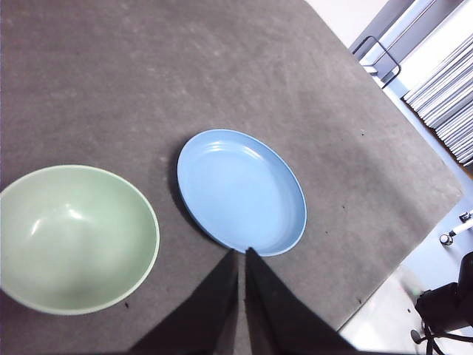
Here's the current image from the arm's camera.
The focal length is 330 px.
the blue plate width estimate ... 20 centimetres.
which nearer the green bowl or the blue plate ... The green bowl.
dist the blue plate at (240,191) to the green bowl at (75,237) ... 22 centimetres.
